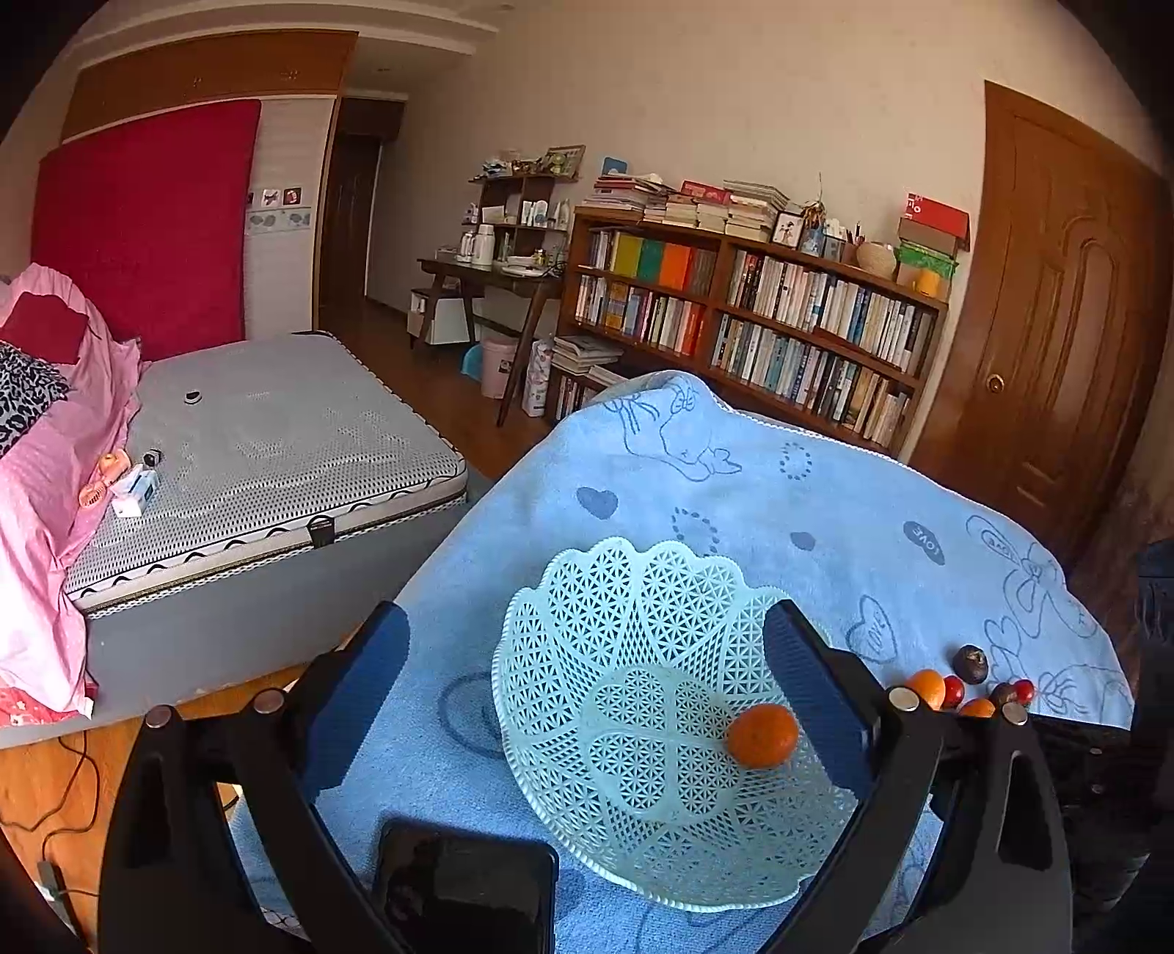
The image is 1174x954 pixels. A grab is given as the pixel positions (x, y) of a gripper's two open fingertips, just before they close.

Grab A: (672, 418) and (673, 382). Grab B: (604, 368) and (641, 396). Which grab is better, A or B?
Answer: A

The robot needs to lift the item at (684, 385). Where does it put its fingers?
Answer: [[652, 383], [689, 413]]

